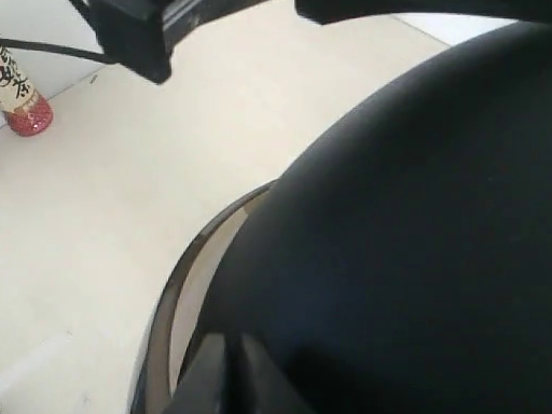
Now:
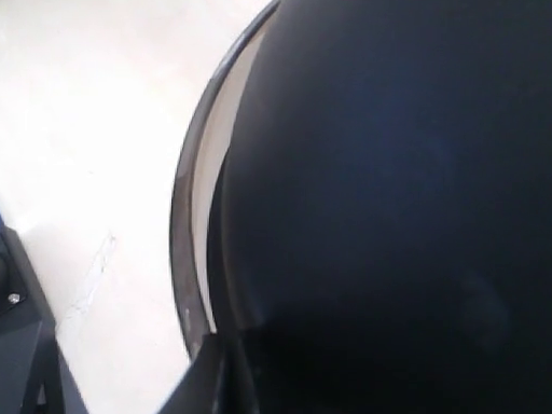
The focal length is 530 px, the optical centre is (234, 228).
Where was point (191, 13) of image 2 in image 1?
[166, 186]
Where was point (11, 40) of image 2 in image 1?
[1, 208]
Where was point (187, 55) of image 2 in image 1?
[162, 223]
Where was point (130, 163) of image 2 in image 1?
[107, 323]
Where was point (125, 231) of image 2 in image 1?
[99, 391]
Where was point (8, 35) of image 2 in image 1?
out of view
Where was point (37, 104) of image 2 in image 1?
[21, 267]
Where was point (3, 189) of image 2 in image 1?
out of view
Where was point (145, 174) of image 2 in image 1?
[120, 333]
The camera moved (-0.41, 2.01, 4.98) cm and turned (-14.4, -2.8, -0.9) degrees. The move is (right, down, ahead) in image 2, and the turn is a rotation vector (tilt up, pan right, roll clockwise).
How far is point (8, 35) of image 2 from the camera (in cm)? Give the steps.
In image 1: out of view, so can't triangulate
Depth: about 70.2 cm
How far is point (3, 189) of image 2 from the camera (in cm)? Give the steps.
In image 1: out of view, so can't triangulate
Depth: about 59.5 cm
